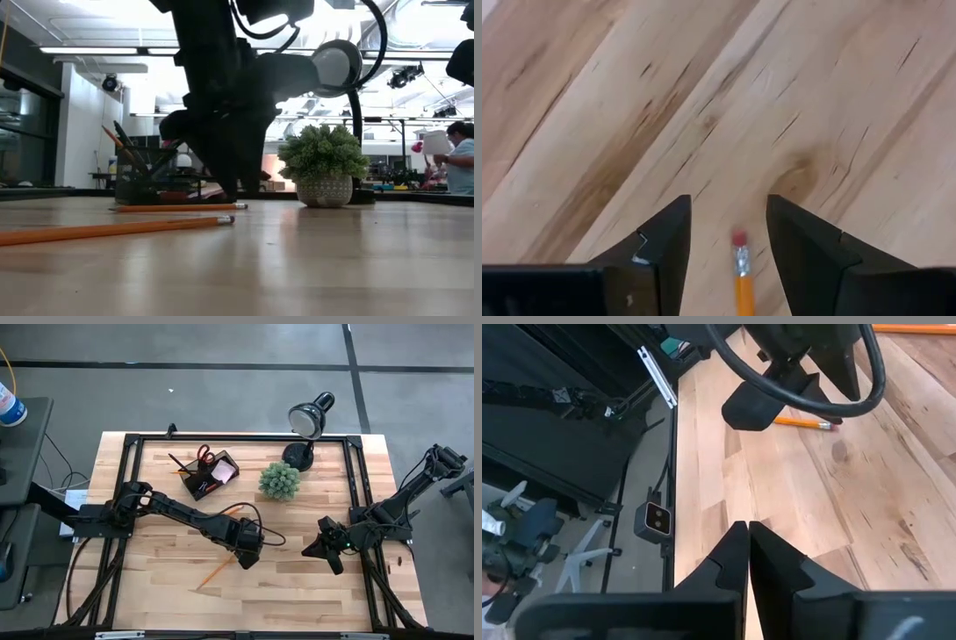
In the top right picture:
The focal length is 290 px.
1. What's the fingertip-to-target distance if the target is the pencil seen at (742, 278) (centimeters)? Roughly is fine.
~5 cm.
